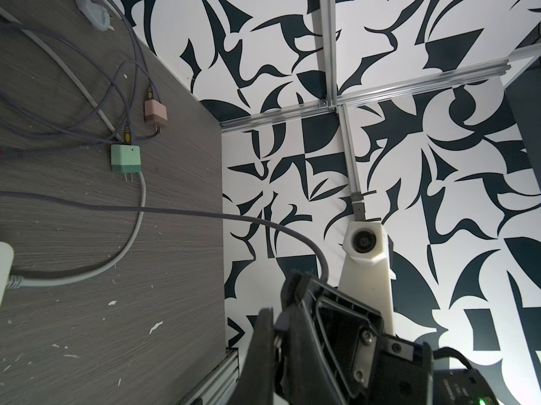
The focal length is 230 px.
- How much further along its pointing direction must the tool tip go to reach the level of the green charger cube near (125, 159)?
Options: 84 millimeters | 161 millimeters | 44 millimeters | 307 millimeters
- 307 millimeters
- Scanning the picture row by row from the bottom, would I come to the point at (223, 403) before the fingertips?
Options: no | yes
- yes
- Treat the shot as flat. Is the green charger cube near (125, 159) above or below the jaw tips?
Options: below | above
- above
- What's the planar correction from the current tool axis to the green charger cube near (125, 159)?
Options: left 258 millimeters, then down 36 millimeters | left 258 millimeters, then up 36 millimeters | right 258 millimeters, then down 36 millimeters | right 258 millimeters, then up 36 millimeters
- left 258 millimeters, then down 36 millimeters
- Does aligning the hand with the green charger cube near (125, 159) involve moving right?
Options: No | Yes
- No
